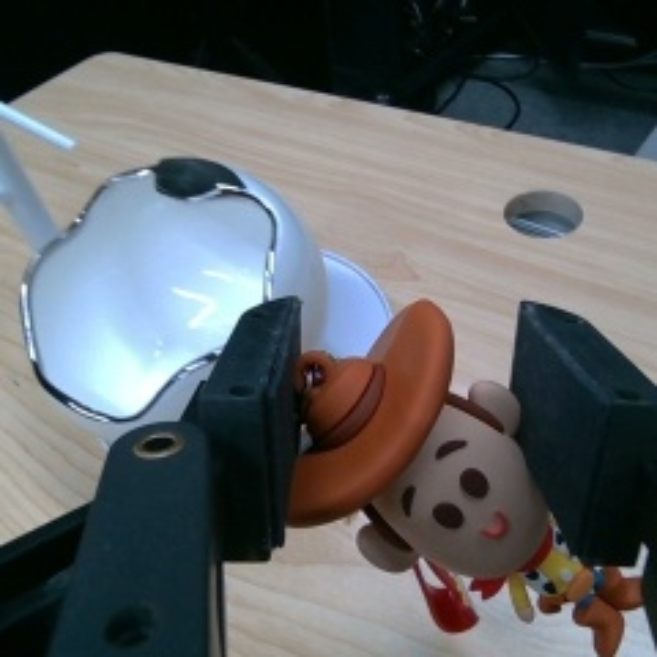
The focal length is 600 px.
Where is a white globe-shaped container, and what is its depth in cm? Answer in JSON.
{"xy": [184, 247], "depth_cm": 30.8}
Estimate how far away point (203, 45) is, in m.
1.421
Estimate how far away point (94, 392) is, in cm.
27.0
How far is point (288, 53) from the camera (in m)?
1.548
